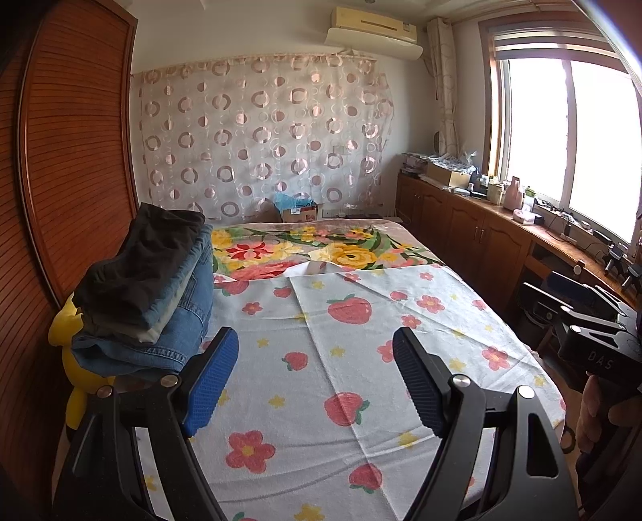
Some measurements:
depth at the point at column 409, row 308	43.2 cm.
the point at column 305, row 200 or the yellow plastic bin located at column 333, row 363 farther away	No yellow plastic bin in view.
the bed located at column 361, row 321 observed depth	40.6 cm.
